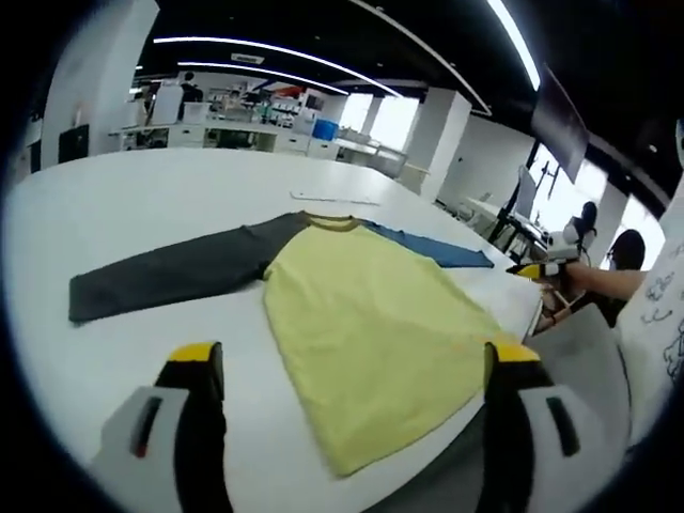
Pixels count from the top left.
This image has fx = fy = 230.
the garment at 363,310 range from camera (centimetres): 29
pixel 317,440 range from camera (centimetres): 13
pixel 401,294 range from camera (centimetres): 34
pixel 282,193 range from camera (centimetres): 55
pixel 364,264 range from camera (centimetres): 38
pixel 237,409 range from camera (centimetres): 13
